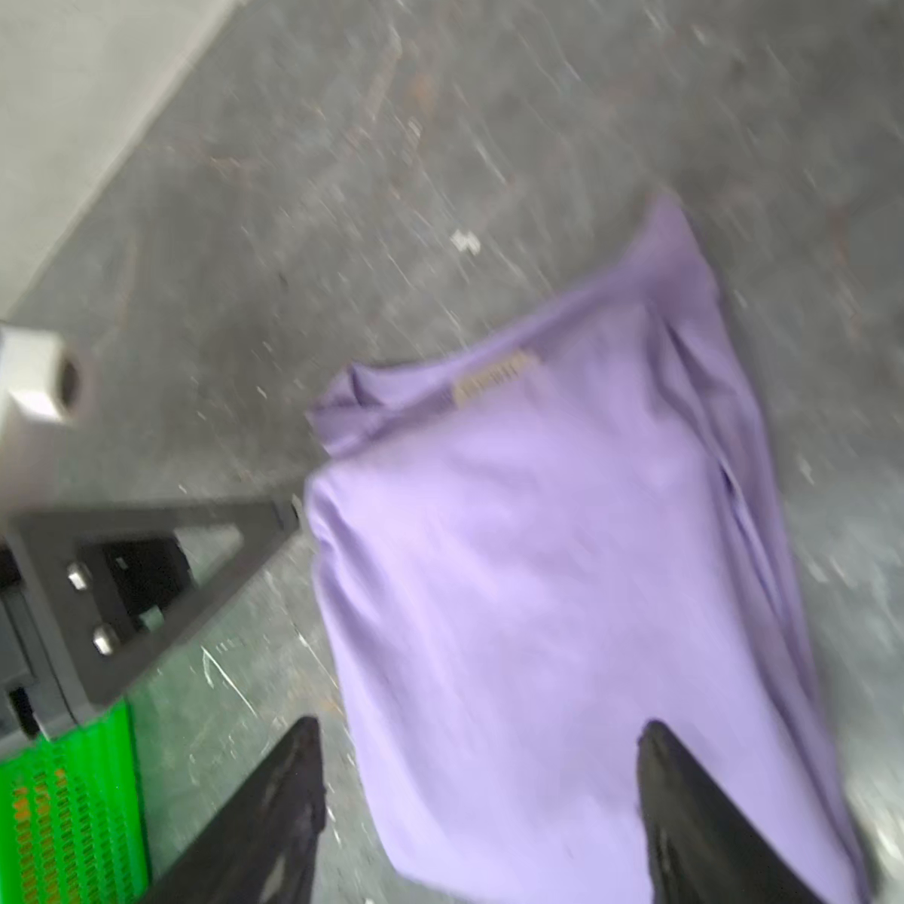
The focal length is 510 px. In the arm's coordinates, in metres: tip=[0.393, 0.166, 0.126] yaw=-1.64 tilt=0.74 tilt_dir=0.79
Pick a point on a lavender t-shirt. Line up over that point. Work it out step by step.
Lavender t-shirt: pixel (560, 591)
Spot straight below the gripper: (627, 611)
Offset right in the image ≈ -0.022 m
Offset up in the image ≈ 0.004 m
Image right, in the arm's axes = (cos(yaw), sin(yaw)) = (cos(-1.64), sin(-1.64)) = (-0.069, -0.998)
Image up, in the arm's axes = (-sin(yaw), cos(yaw)) = (0.998, -0.069)
Move = offset right · image right + offset up · image up = -0.022 · (-0.069, -0.998) + 0.004 · (0.998, -0.069) = (0.006, 0.022) m
Target = tip + move = (0.393, 0.166) + (0.006, 0.022) = (0.399, 0.188) m
Distance to move = √(0.006² + 0.022²) = 0.023 m
Lined up already (within 0.02 m)? 0.023 ≥ 0.02, so no
